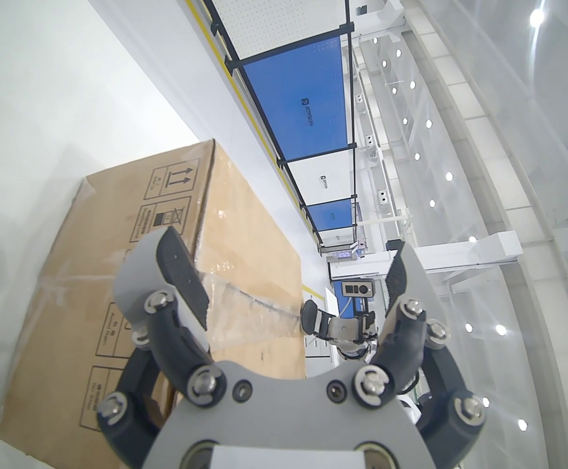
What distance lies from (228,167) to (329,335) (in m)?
0.34

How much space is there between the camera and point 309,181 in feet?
11.11

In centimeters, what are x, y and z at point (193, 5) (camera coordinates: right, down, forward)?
(-65.3, -161.9, 148.6)

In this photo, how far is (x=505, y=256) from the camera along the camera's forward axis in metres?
3.68

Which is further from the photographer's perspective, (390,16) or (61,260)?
(390,16)

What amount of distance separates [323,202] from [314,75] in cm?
209.8

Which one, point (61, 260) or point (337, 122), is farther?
point (337, 122)

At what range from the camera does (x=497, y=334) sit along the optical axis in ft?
14.22

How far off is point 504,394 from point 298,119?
21.408 feet

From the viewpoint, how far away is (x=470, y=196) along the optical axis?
4.73m

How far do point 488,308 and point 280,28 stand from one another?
626.6cm

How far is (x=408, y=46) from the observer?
18.420ft

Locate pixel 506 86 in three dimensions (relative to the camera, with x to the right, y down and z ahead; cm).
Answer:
(418.1, -279.6, 367.8)

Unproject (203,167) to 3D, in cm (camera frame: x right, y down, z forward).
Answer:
(-6.5, -5.4, 18.1)

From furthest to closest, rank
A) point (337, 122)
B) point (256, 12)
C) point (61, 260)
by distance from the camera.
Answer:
point (337, 122) > point (256, 12) > point (61, 260)

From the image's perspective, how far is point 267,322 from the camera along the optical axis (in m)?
0.26

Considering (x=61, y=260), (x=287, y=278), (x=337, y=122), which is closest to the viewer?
(x=61, y=260)

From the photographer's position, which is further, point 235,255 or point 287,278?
point 287,278

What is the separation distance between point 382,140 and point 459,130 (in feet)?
6.72

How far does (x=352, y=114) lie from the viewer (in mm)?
2400

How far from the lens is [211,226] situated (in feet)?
0.55

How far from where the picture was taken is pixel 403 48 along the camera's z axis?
573.4cm

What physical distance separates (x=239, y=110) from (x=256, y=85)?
12.88 inches
